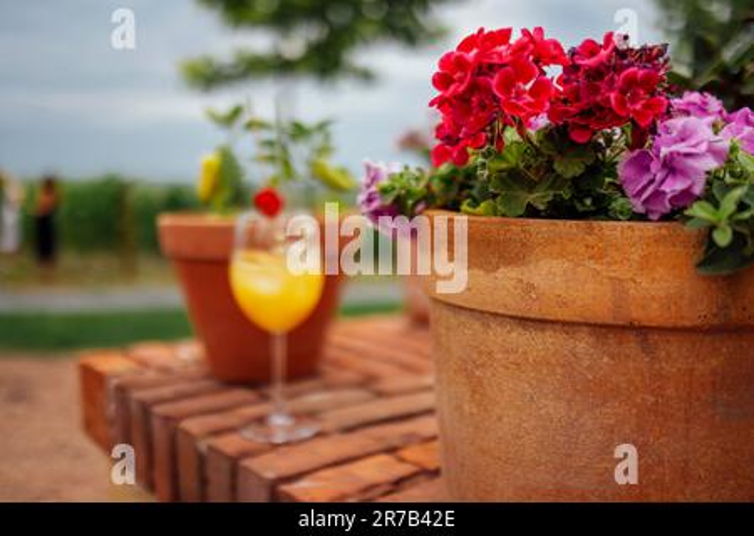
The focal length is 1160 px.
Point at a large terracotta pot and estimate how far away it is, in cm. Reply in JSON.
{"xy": [223, 312], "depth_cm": 135.2}
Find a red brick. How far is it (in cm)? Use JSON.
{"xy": [325, 454], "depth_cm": 110.3}
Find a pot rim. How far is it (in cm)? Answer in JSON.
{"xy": [562, 221], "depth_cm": 84.9}
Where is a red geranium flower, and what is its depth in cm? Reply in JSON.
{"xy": [491, 89], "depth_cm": 84.4}
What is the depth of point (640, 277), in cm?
83.9
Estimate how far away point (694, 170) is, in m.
0.828
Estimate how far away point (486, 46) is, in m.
0.849
